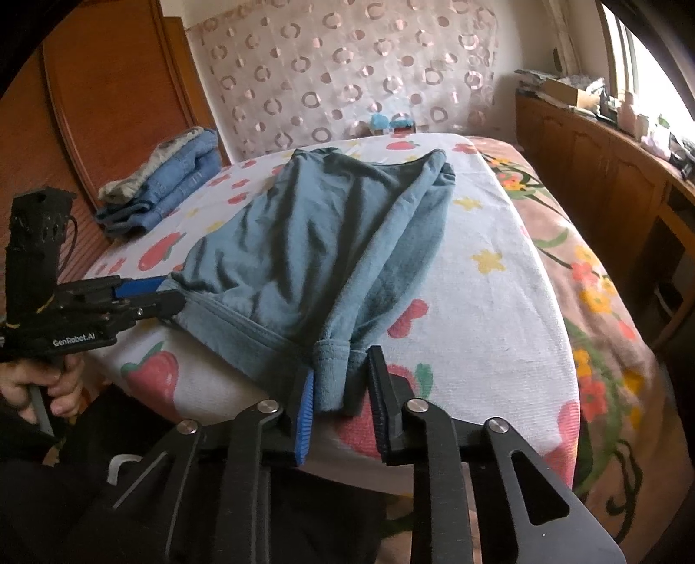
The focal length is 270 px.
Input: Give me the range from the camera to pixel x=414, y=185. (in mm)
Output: Approx. 209 mm.
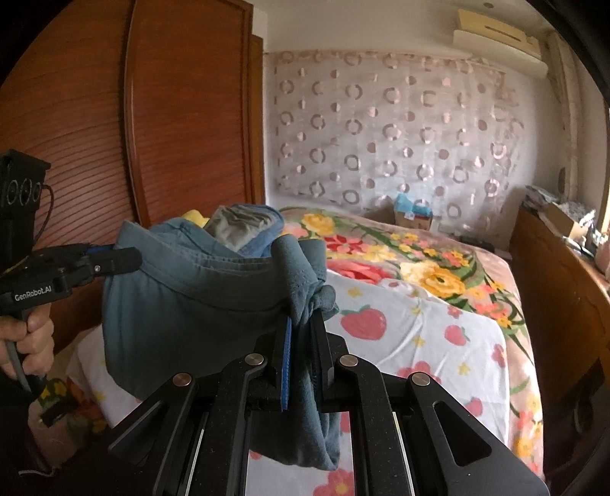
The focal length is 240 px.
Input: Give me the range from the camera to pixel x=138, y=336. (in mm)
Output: Approx. 150 mm.
